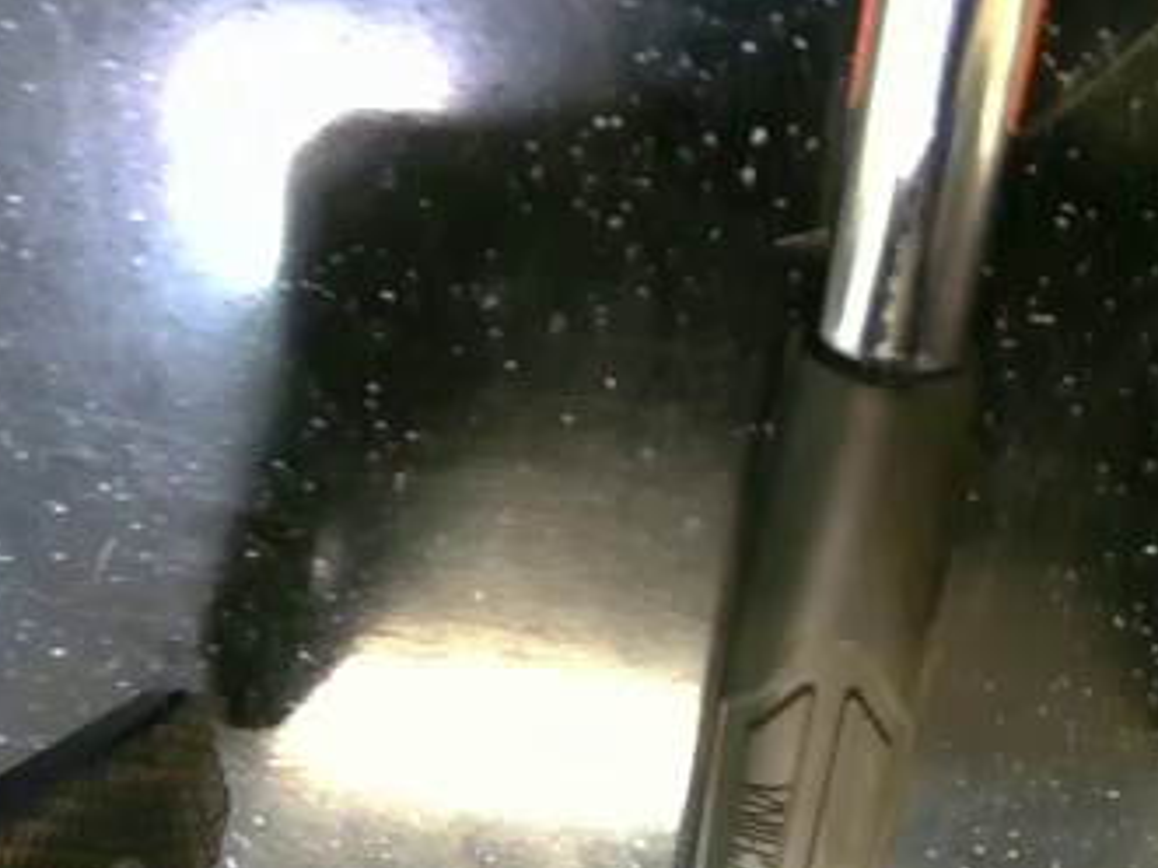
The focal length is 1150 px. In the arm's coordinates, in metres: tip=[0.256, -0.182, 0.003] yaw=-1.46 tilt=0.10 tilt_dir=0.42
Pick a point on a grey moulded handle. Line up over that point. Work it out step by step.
Grey moulded handle: pixel (834, 631)
Spot straight below the gripper: (725, 709)
Error right in the picture ≈ 0.008 m
Error up in the picture ≈ 0.012 m
Picture right, in the arm's axes = (cos(yaw), sin(yaw)) = (cos(-1.46), sin(-1.46)) = (0.111, -0.994)
Picture up, in the arm's axes = (-sin(yaw), cos(yaw)) = (0.994, 0.111)
Move = error right × picture right + error up × picture up = 0.008 × (0.111, -0.994) + 0.012 × (0.994, 0.111) = (0.013, -0.007) m
New position = tip + move = (0.256, -0.182) + (0.013, -0.007) = (0.269, -0.189) m
Length of the move = √(0.013² + (-0.007)²) = 0.015 m
Lined up before the move (within 0.02 m)? 0.015 < 0.02, so yes
